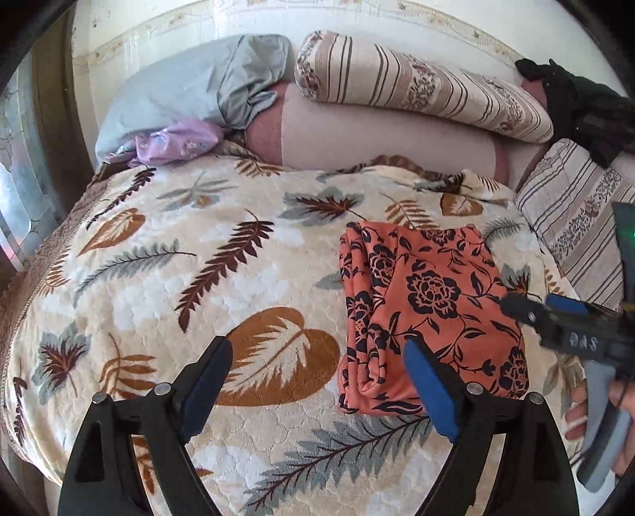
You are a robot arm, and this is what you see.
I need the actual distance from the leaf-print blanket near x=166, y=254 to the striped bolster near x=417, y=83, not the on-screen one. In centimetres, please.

57.3

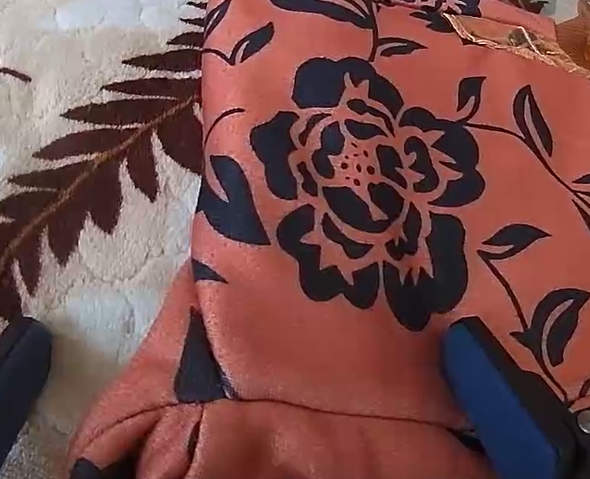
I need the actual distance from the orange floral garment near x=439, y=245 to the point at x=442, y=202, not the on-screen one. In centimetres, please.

1.3

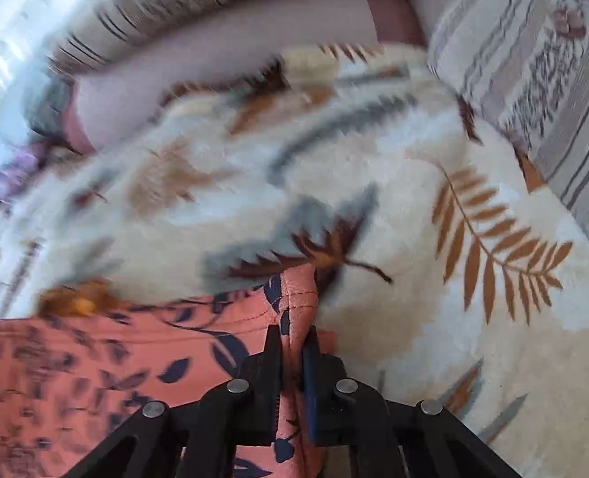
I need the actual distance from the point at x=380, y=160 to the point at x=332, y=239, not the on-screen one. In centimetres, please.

9.2

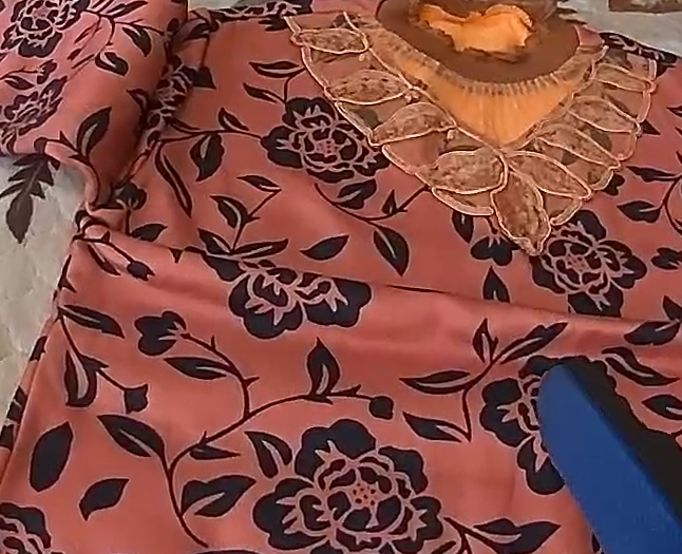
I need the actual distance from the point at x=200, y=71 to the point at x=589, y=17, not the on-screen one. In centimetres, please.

33.3

